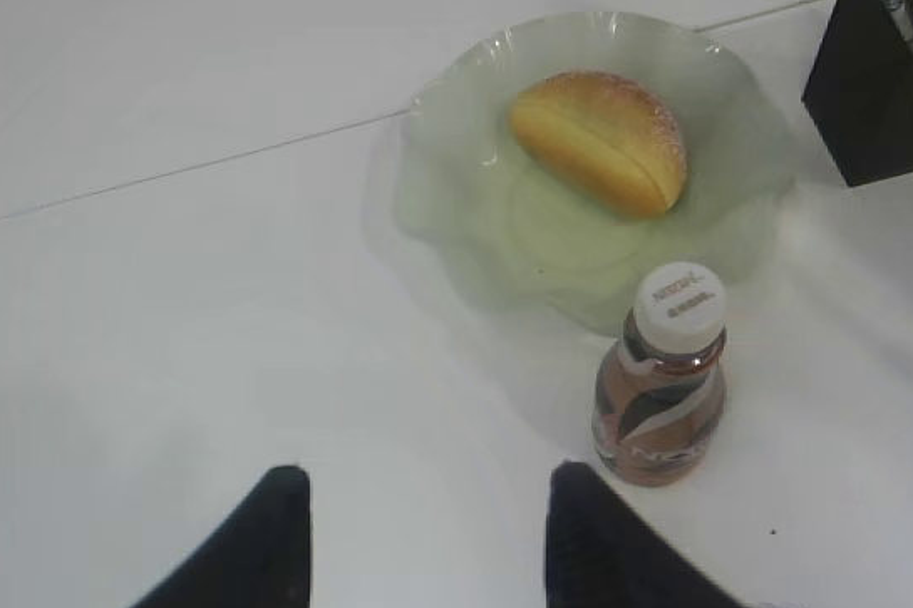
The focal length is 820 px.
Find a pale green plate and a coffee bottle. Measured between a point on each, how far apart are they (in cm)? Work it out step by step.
Pale green plate: at (520, 237), depth: about 50.9 cm
Coffee bottle: at (662, 391), depth: about 33.1 cm
Difference in the image plane: about 8.4 cm
Depth difference = 50.9 - 33.1 = 17.8 cm
Straight-line distance = sqrt(difference in the image plane^2 + depth difference^2) = sqrt(8.4^2 + 17.8^2) = 19.7 cm
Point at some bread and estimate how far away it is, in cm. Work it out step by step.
Position in the image: (595, 128)
Edge pixels: (530, 87), (684, 182)
Apparent span = sqrt((684 - 530)^2 + (182 - 87)^2) = 181 px
Real span: about 10.9 cm
Depth = focal length * real span / apparent span = 820 * 10.9 / 181 = 49.4 cm
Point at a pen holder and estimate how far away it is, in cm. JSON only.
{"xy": [873, 97], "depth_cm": 44.1}
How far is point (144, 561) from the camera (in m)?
0.458
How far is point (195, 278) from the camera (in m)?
0.538
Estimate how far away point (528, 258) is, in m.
0.500
